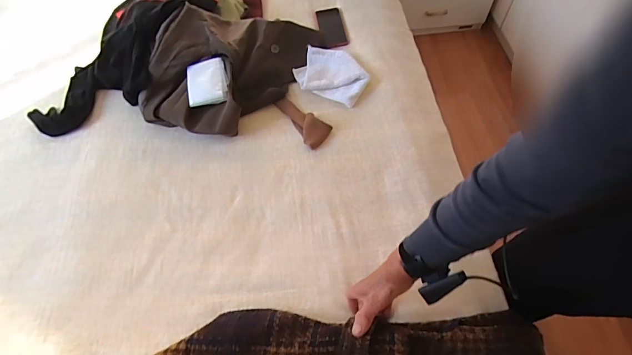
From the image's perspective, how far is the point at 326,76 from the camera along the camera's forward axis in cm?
93.1

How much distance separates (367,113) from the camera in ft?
2.882

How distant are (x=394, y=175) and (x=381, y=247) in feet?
0.547

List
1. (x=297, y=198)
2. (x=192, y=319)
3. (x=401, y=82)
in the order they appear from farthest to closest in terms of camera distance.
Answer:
(x=401, y=82)
(x=297, y=198)
(x=192, y=319)

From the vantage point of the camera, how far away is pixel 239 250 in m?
0.734

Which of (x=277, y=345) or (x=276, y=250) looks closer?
(x=277, y=345)

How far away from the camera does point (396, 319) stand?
645mm

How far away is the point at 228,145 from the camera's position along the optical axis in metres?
0.852

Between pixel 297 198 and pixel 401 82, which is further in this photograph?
pixel 401 82

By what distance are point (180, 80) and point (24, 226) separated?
46.0 cm

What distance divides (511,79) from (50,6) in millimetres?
1915

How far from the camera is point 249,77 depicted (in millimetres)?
891

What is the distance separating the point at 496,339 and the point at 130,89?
92.7 cm

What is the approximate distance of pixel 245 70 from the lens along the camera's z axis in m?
0.887

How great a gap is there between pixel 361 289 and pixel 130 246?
0.483 metres

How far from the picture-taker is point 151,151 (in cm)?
84.0

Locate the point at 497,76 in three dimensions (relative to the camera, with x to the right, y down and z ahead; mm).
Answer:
(862, -478, 1682)

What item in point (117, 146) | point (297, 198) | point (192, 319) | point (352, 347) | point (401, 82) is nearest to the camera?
point (352, 347)

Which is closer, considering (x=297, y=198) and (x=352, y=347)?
(x=352, y=347)

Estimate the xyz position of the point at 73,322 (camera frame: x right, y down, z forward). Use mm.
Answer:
(-447, 268, 654)

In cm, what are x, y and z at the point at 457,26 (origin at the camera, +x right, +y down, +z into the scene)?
(66.6, -71.4, 167.3)

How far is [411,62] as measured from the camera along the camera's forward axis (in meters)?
0.978

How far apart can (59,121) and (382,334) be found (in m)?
0.890
